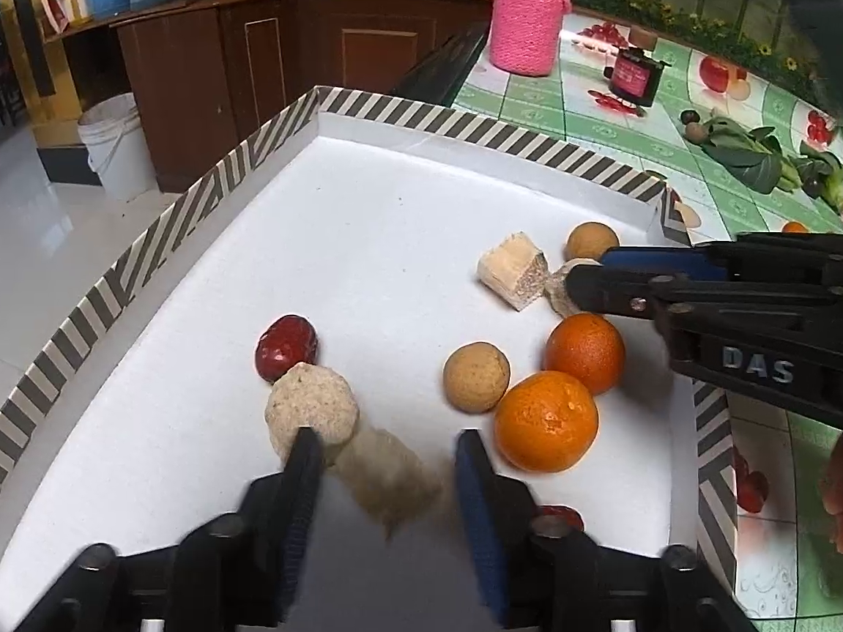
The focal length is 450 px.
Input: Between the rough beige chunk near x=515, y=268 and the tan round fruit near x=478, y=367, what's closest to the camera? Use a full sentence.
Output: The rough beige chunk near x=515, y=268 and the tan round fruit near x=478, y=367 differ in depth, and the closer of them is the tan round fruit.
